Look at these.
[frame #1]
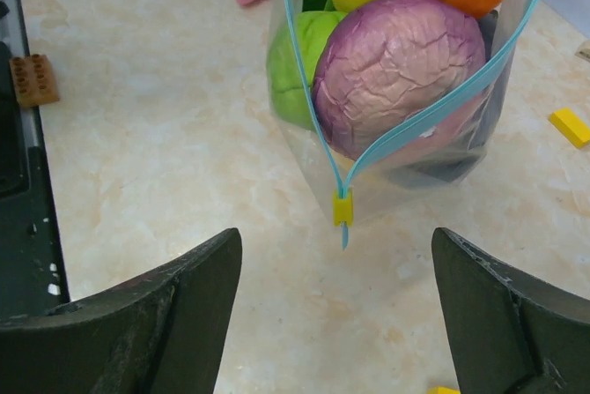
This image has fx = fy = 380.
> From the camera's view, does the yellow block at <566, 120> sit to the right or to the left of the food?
Right.
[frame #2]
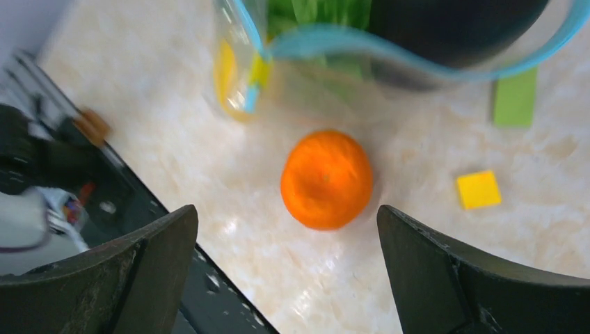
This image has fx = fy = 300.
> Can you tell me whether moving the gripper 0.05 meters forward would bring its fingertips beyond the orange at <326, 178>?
No.
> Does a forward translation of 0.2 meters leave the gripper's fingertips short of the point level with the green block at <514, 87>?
No.
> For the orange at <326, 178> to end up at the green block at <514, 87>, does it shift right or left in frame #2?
Right.
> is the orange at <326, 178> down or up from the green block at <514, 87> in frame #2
Down.
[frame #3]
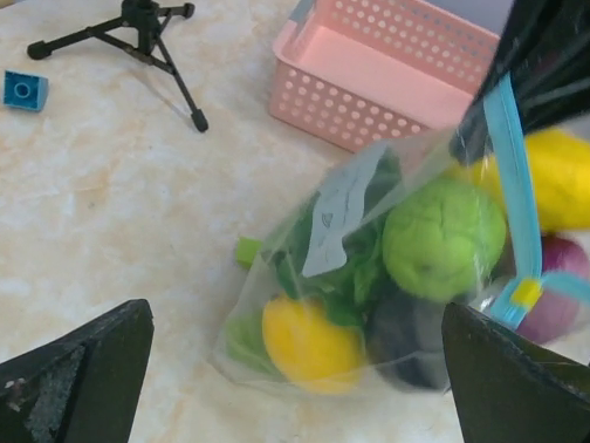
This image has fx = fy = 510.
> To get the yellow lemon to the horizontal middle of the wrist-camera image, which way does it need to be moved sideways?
Left.
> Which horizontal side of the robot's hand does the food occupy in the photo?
Right.
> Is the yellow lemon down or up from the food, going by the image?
Up.
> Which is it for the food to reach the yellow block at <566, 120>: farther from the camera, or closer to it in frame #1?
Farther.
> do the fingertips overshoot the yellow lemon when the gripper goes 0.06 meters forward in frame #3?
No.
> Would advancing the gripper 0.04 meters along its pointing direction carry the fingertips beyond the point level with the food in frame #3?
No.
